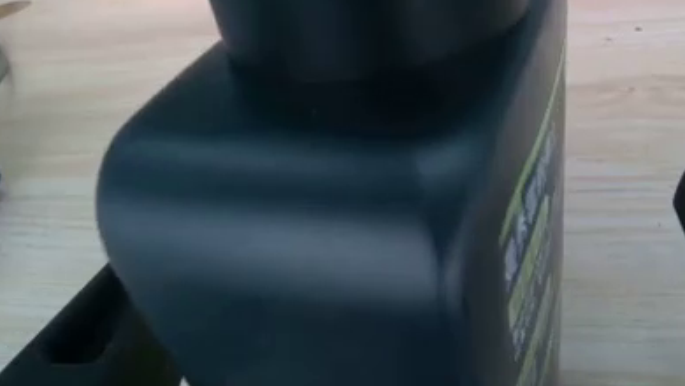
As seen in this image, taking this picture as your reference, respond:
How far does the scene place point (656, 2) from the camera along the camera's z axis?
26.5 cm

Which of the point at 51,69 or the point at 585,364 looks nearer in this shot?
the point at 585,364

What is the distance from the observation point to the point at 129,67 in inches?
13.47

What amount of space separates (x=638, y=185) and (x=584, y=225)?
0.083ft

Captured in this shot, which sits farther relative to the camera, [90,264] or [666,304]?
[90,264]

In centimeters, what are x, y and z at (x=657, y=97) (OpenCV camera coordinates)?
(12.0, -3.7, 20.4)

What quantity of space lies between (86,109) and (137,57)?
2.37 inches

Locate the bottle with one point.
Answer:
[364,232]

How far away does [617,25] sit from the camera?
25.5 centimetres

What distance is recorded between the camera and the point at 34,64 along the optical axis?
1.250 feet

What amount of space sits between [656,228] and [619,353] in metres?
0.046

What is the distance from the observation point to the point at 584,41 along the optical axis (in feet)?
0.821

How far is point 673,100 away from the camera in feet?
0.655

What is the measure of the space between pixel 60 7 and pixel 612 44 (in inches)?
16.15

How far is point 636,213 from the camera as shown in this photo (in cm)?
16.1

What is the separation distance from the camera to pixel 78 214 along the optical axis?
23.3 cm

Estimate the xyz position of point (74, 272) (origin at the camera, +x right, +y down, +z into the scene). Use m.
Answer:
(-0.089, 0.027, 0.204)

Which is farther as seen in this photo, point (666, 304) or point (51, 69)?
point (51, 69)
